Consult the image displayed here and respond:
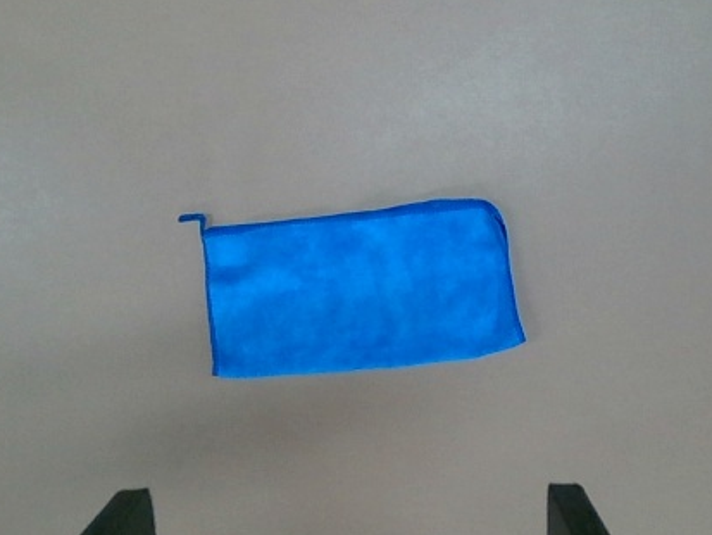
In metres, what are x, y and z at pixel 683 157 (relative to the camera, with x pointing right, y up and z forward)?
(0.305, 0.102, 0.600)

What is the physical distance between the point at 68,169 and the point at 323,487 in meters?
0.394

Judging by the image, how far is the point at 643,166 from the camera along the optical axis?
1.980ft

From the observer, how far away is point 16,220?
0.661 meters

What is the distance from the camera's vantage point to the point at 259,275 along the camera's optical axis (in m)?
0.644

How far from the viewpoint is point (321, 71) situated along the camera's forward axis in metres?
0.620

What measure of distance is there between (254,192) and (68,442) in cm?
31.3

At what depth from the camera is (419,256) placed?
62.6 cm

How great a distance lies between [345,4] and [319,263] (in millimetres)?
241

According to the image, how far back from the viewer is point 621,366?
62.7 centimetres

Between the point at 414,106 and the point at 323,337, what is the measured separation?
235 millimetres

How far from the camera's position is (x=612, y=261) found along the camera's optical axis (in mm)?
616

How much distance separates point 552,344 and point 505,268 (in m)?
0.087

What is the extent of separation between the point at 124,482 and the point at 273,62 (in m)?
0.436

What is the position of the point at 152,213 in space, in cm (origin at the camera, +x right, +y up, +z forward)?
(-19.4, 5.2, 64.9)

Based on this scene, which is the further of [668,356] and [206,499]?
[206,499]

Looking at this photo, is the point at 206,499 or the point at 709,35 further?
the point at 206,499

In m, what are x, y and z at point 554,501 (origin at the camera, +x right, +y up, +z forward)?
(0.042, -0.049, 0.138)

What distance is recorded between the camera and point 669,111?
0.596 m

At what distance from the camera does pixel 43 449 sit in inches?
26.95
